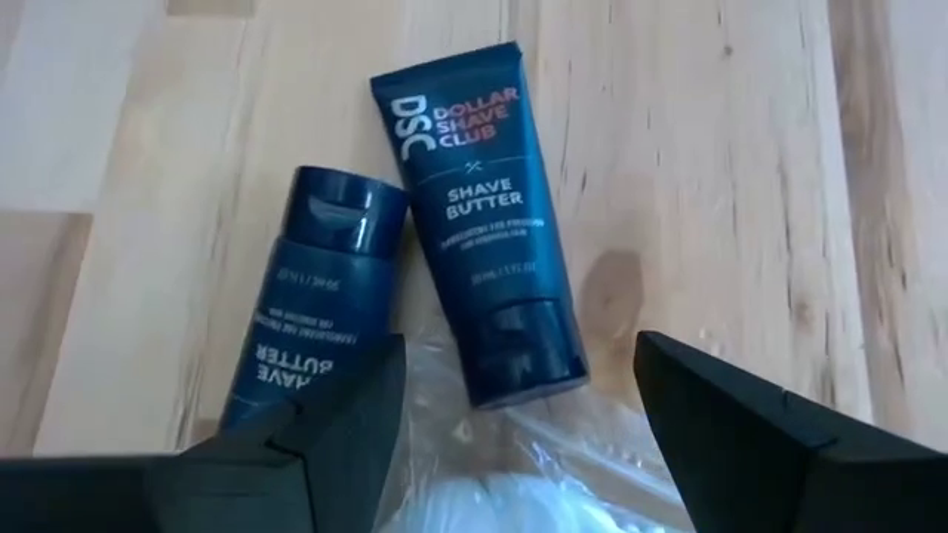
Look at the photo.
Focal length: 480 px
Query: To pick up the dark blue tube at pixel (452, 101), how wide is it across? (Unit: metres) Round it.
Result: Looks like 0.03 m.
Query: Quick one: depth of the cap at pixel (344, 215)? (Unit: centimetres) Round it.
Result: Approximately 11 cm.
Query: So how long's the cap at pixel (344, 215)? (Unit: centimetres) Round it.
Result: It comes to about 3 cm.
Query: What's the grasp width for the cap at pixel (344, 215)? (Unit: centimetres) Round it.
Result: Close to 2 cm.
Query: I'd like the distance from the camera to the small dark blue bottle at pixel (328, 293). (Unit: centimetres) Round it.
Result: It's about 11 cm away.
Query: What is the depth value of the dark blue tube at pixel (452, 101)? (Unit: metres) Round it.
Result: About 0.14 m.
